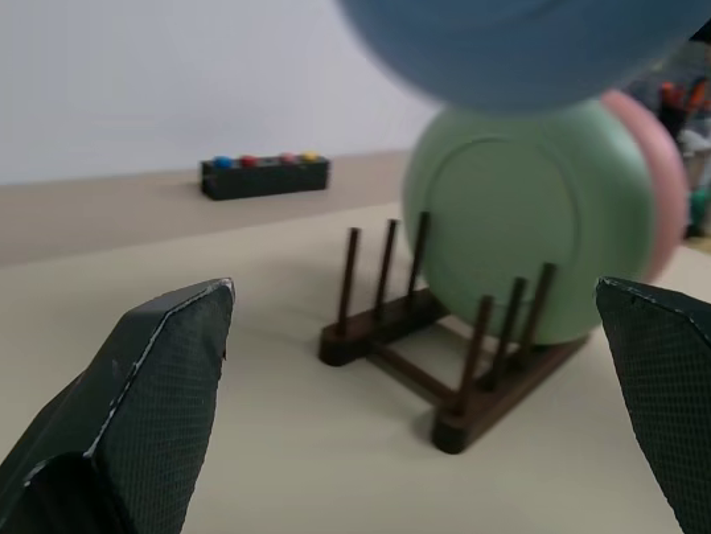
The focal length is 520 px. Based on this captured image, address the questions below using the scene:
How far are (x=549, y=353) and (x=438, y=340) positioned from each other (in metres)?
0.083

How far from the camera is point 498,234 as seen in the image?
1.185 feet

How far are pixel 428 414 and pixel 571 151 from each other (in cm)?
18.6

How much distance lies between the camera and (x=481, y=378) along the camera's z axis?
1.124 ft

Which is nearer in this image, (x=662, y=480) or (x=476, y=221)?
(x=662, y=480)

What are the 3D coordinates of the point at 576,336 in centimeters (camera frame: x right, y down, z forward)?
(15.3, 4.8, 35.9)

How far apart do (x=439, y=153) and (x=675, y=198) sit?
16.5cm

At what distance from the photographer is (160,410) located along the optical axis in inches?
2.80

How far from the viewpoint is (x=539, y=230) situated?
0.339 m

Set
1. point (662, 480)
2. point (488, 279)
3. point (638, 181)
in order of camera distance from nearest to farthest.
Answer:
point (662, 480) → point (638, 181) → point (488, 279)

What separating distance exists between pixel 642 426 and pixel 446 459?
22.7 centimetres

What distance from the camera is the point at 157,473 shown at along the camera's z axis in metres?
0.070

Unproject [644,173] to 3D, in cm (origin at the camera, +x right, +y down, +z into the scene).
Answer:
(17.4, -5.6, 30.8)

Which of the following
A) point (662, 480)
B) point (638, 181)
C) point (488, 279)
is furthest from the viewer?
point (488, 279)

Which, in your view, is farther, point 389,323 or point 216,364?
point 389,323

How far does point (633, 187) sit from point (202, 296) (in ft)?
0.964

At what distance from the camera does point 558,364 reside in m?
0.396

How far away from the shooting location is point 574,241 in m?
0.324

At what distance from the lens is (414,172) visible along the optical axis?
15.96 inches

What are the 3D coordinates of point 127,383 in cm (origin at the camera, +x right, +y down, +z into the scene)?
(-2.8, 1.4, 6.4)

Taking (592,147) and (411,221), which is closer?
(592,147)

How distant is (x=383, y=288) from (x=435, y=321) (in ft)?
0.239

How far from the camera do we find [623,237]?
313mm
